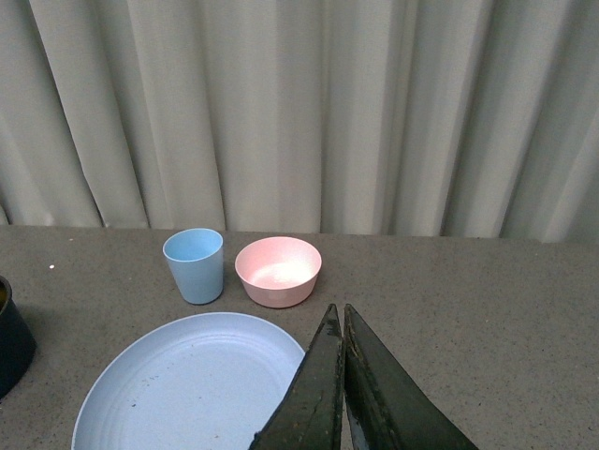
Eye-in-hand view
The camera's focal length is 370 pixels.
Distance of the cup located at x=194, y=264 from the lens, in cm? Digits only.

46.1

What's the extra depth of point x=431, y=207 beyond point x=489, y=322, in cm? Digits only.

16.4

How far back from the lens is the blue plate located at x=186, y=375, in cm? Digits only.

40.6

When you look at this picture and think about how far things are from the camera, which would you say is nearer, point x=249, y=148 or point x=381, y=52?

point x=381, y=52

Tell me the distance between the camera and point x=369, y=267. Give it in cm. Digits only.

57.7

how far is the blue plate located at x=186, y=375 from point x=369, y=267 in real life
Give it in cm. Digits only.

30.4

Estimate the distance from the camera to point x=571, y=209. Give it in cm. Digits only.

59.8

Tell me how far into the scene point x=507, y=155 sits, measured from the camera. Give it in cm. Digits only.

57.8

